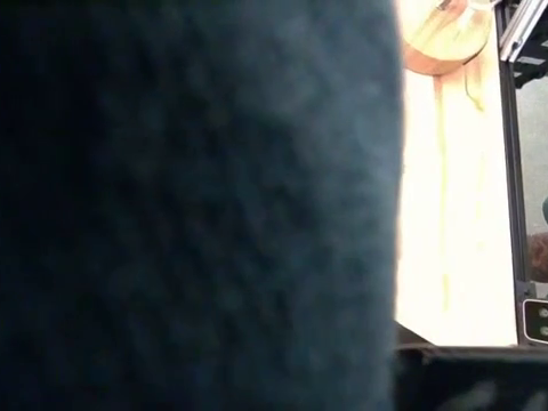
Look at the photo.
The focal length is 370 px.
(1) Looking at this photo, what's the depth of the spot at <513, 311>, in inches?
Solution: Roughly 17.2 in.
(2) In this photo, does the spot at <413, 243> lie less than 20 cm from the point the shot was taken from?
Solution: no
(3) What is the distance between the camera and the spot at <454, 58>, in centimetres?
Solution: Roughly 44.4 cm.
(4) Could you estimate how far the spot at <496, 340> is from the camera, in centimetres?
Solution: About 42.5 cm from the camera.
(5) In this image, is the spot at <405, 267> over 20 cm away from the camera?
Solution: yes
